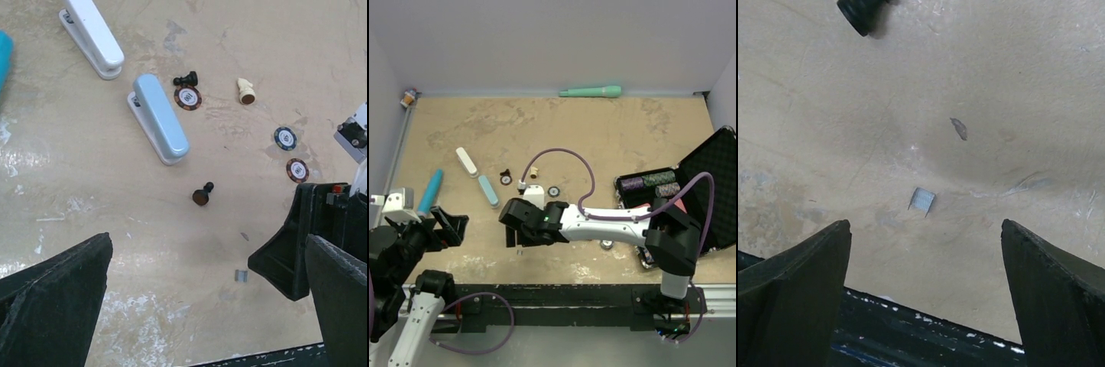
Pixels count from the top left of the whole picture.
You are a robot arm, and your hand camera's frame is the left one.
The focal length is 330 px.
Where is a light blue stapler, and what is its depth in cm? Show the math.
Pixel: (160, 118)
Edges: (137, 78), (177, 162)
Size in the image = √((177 − 137)² + (162 − 78)²) = 93 px
Actual size ≈ 10.5 cm
Distance = focal length × actual size ÷ size in the image = 330 × 10.5 ÷ 93 = 37.3 cm
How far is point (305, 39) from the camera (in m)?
0.61
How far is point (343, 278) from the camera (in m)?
0.10
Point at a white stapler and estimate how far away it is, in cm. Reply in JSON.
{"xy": [92, 36], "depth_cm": 37.6}
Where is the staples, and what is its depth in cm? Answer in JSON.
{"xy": [241, 276], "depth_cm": 40.9}
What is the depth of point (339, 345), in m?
0.11
